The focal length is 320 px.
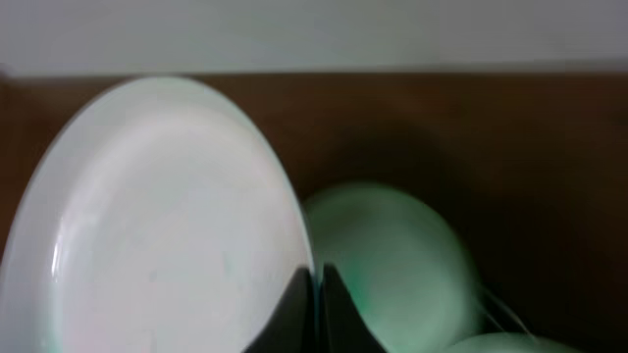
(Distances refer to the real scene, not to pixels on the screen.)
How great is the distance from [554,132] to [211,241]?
0.409 m

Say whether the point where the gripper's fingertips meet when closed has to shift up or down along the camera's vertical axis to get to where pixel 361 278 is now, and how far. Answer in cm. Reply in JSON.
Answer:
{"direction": "down", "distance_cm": 6.8}

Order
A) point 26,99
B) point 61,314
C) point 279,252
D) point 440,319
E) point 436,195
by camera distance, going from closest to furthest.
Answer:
point 279,252
point 61,314
point 440,319
point 436,195
point 26,99

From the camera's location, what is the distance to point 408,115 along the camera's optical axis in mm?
425

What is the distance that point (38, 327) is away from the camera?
148mm

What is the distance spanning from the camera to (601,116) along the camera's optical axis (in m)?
0.363

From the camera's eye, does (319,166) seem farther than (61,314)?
Yes

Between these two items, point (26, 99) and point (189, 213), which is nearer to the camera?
point (189, 213)

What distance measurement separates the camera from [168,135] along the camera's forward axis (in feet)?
0.453

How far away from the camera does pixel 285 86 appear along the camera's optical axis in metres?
0.507

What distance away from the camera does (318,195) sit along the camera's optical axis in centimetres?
39.4

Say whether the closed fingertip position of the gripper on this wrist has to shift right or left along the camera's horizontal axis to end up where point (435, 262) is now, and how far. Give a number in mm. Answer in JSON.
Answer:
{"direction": "right", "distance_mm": 117}

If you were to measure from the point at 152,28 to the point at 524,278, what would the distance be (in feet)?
1.951

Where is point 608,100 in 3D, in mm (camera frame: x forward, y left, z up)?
(370, -349, 88)

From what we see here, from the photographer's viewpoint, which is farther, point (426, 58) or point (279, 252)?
point (426, 58)

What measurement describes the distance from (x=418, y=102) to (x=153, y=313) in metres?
0.399

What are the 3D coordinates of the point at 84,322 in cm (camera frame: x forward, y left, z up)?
(14.6, 10.5, -6.8)

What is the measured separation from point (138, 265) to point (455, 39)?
41.5cm

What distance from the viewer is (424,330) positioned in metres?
0.282

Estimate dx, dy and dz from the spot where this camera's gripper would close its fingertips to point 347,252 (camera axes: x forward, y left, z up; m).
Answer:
(0.232, -0.038, -0.045)

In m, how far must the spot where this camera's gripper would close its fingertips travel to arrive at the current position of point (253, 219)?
0.036

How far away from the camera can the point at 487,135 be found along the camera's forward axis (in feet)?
1.259

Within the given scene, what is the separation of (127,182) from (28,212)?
0.053 meters

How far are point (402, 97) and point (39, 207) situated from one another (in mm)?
408

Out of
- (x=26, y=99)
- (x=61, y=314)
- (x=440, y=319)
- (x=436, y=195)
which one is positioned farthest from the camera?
(x=26, y=99)

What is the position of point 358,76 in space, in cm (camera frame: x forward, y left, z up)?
(48.2, -7.2, 14.9)

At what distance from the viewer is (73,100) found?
63.2 cm
